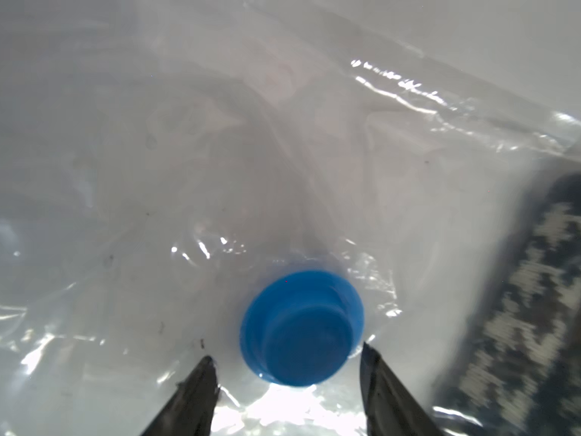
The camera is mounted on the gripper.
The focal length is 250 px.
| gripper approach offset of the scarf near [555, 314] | 0.7 inches |
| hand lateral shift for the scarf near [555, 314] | 4.5 inches right |
